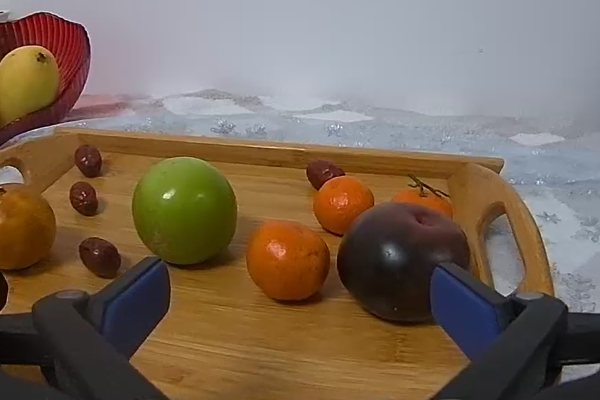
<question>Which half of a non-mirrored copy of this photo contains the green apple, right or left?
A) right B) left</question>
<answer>B</answer>
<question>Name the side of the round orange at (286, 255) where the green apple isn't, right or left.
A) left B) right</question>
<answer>B</answer>
